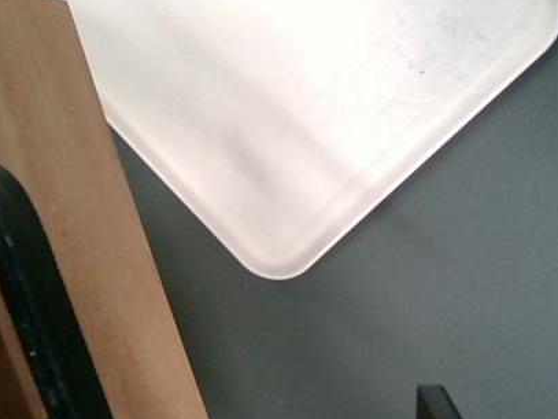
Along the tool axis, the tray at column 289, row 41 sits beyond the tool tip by 21.3 centimeters.
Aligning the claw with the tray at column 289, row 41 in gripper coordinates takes 0.9 centimeters right and 14.1 centimeters up.
